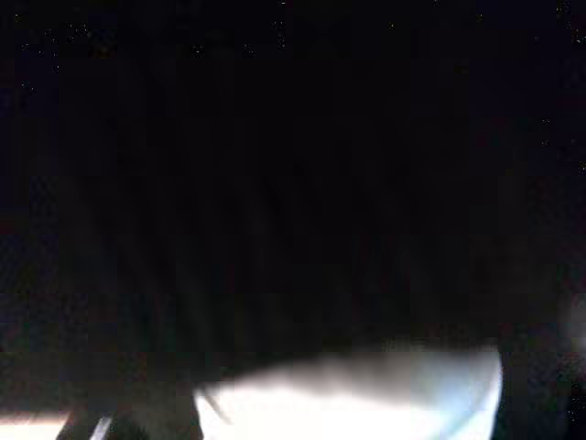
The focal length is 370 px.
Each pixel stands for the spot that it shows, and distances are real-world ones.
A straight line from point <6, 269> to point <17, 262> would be 0.2 centimeters long.
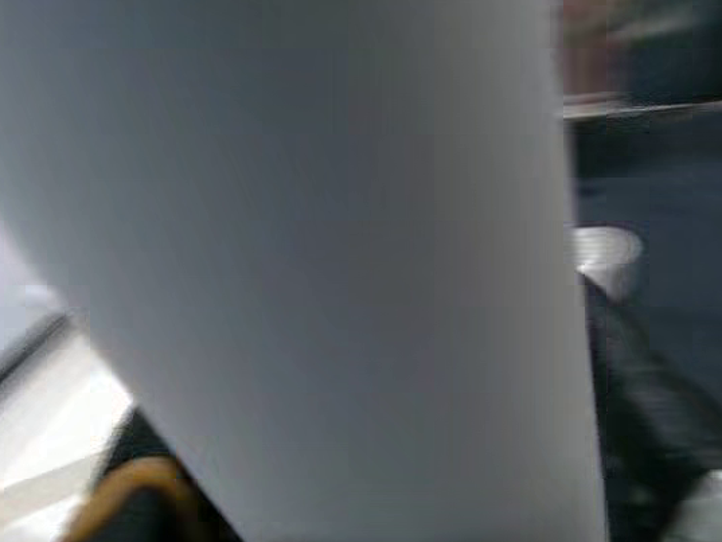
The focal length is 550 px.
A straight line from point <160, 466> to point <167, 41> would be 5.1 centimeters long.
